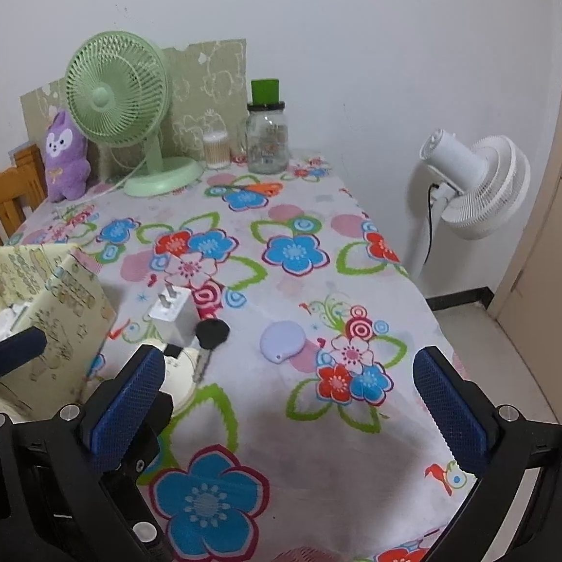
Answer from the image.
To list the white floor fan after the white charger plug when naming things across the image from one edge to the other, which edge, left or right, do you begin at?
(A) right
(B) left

B

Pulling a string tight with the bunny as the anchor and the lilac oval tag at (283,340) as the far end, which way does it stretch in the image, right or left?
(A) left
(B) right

B

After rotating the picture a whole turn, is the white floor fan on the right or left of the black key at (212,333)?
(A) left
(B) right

B

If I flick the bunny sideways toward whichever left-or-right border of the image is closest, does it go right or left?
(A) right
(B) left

B

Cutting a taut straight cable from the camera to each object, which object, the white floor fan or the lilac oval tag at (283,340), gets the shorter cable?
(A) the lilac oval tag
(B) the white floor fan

A

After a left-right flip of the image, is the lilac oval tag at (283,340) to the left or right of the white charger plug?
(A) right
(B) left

B

